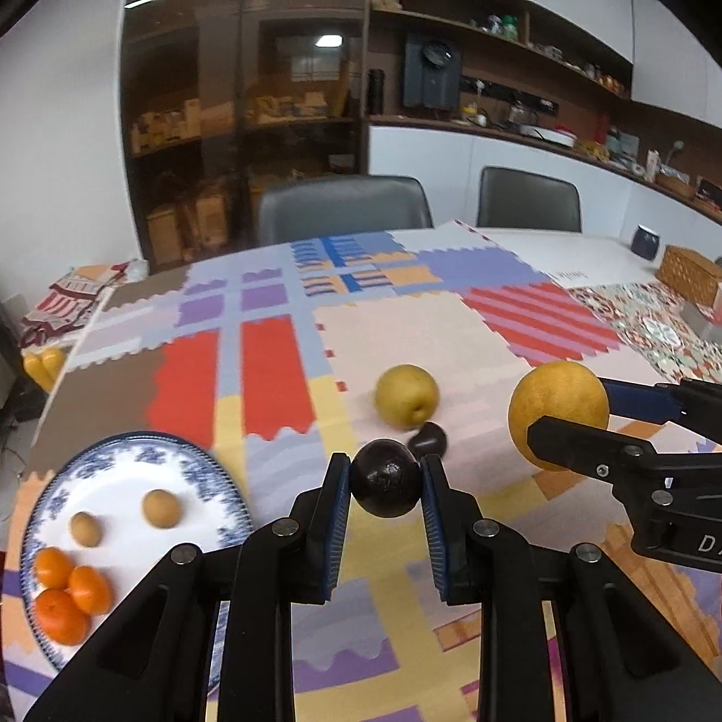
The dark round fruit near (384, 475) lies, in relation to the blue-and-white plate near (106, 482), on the right side of it in the image.
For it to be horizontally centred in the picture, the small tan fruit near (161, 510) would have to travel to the right.
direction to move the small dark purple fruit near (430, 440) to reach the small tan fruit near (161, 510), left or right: left
